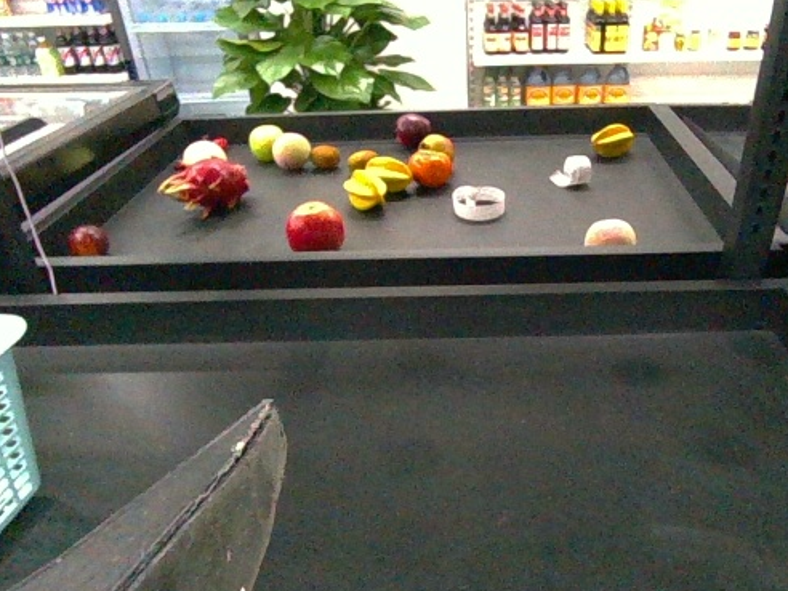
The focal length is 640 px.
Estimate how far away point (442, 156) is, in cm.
134.0
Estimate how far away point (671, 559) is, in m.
0.578
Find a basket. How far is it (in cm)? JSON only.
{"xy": [2, 474], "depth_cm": 58.4}
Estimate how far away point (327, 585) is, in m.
0.560
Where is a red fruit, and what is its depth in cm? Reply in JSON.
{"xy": [212, 184], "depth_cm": 119.0}
